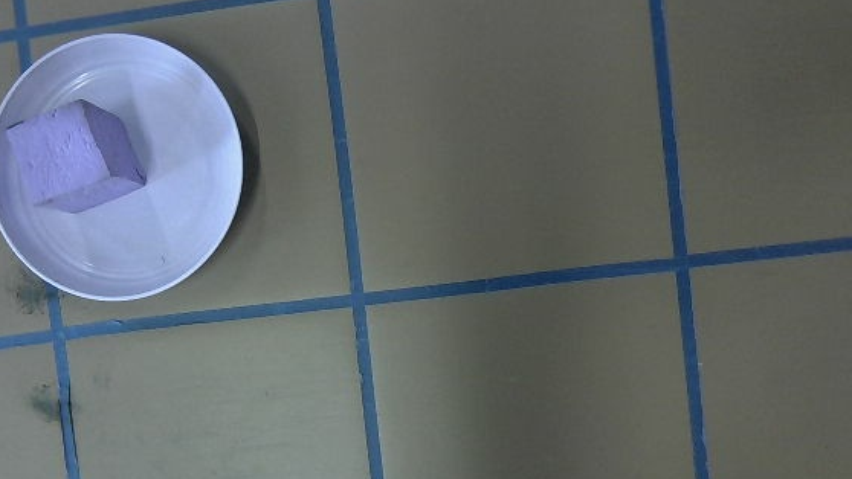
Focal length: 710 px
- Set the gripper width for the purple block: how wide is it (millimetres)?
= 84
- Measure the purple block at (74,157) to the lavender plate at (187,142), straight line. Use millimetres.
= 87
